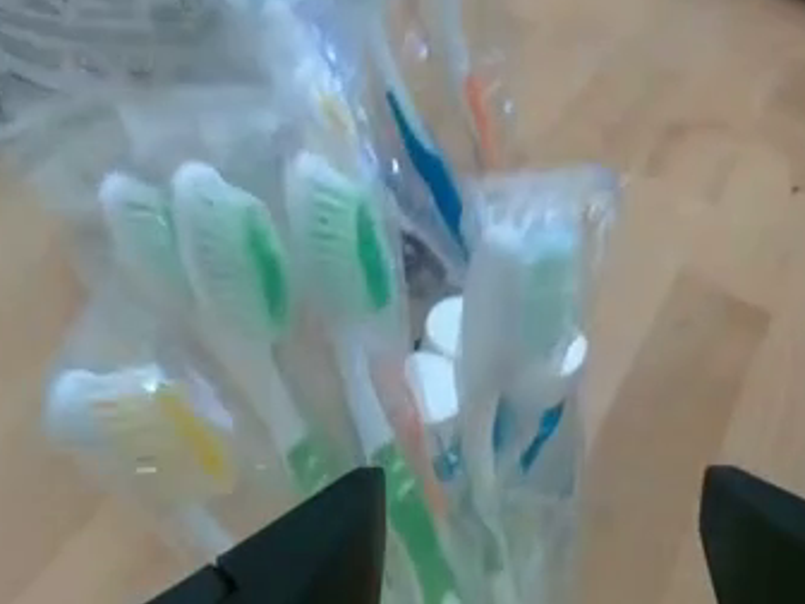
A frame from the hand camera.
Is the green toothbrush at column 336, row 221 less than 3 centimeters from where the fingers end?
no
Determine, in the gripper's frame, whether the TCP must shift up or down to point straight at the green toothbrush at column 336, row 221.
up
